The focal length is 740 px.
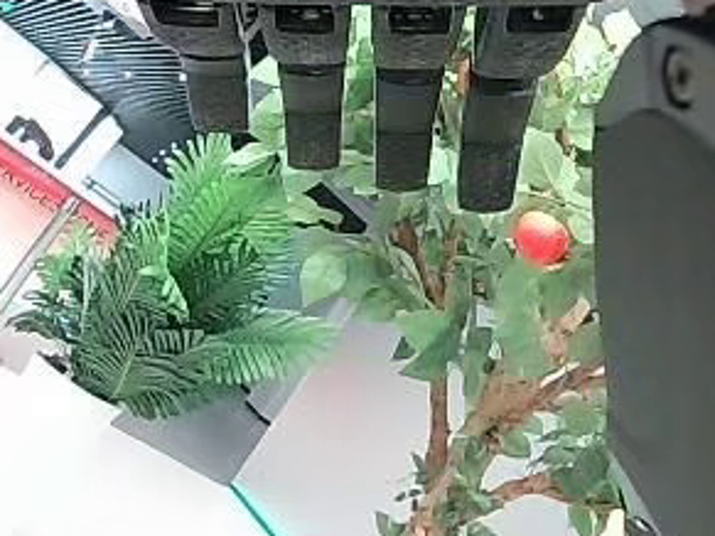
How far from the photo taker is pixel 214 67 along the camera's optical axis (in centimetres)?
14.8

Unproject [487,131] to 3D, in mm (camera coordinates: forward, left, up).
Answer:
(166, -29, 31)

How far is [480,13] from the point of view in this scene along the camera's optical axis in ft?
0.444

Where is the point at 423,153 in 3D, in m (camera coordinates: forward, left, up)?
(0.181, -0.016, 0.028)

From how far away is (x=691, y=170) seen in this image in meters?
0.070

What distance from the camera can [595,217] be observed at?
0.093 metres

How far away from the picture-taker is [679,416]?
87mm

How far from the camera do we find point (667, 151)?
0.073 meters

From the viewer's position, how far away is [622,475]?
0.362 feet

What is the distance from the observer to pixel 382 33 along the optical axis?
140 mm

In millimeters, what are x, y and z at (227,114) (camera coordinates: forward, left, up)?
(166, 29, 35)

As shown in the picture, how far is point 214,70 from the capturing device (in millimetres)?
149
